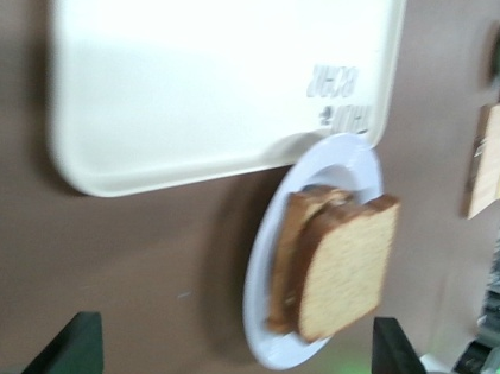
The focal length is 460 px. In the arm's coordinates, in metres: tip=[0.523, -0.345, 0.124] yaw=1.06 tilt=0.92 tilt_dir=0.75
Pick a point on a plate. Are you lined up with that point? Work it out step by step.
Plate: pixel (341, 162)
Going straight down, the gripper lands at: (57, 241)
Gap right in the image ~ 0.251 m
Gap up in the image ~ -0.019 m (measured in the arm's xy plane; from this camera angle, the point appears above the landing spot)
Image right, in the arm's axes = (cos(yaw), sin(yaw)) = (cos(1.06), sin(1.06)) = (0.489, 0.872)
Image up, in the arm's axes = (-sin(yaw), cos(yaw)) = (-0.872, 0.489)
Move = gap right * image right + gap up * image up = 0.251 * (0.489, 0.872) + (-0.019) * (-0.872, 0.489) = (0.139, 0.210) m
Target = tip + move = (0.523, -0.345) + (0.139, 0.210) = (0.662, -0.135) m
Length of the move = sqrt(0.139**2 + 0.210**2) = 0.252 m
Lined up (within 0.02 m)? 0.252 >= 0.02, so no
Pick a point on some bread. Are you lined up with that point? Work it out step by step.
Bread: pixel (341, 254)
Going straight down, the gripper lands at: (57, 241)
Gap right in the image ~ 0.185 m
Gap up in the image ~ -0.070 m
Image right, in the arm's axes = (cos(yaw), sin(yaw)) = (cos(1.06), sin(1.06)) = (0.489, 0.872)
Image up, in the arm's axes = (-sin(yaw), cos(yaw)) = (-0.872, 0.489)
Move = gap right * image right + gap up * image up = 0.185 * (0.489, 0.872) + (-0.070) * (-0.872, 0.489) = (0.152, 0.127) m
Target = tip + move = (0.523, -0.345) + (0.152, 0.127) = (0.675, -0.218) m
Length of the move = sqrt(0.152**2 + 0.127**2) = 0.198 m
Lined up (within 0.02 m)? 0.198 >= 0.02, so no
